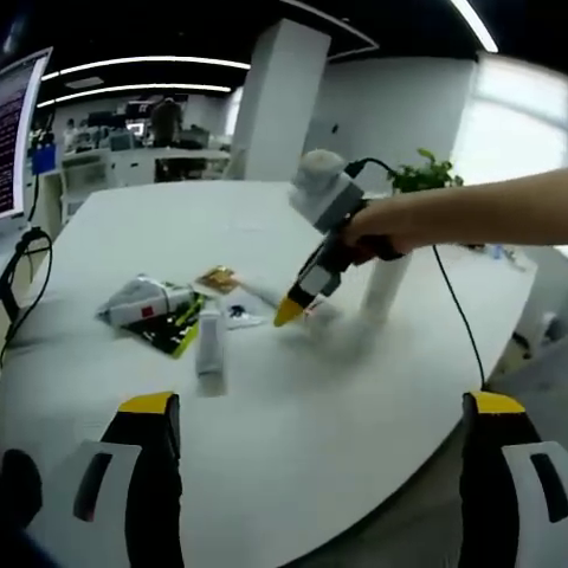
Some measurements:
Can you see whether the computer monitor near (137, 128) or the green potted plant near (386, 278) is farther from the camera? the computer monitor
